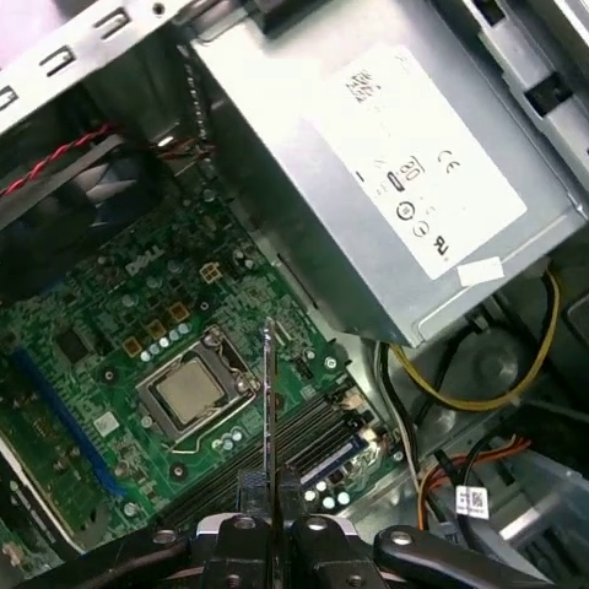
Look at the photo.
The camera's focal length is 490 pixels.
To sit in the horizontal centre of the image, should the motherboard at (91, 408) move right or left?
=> right
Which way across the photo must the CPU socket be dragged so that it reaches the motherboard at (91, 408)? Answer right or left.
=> left
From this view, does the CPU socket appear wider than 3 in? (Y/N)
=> N.
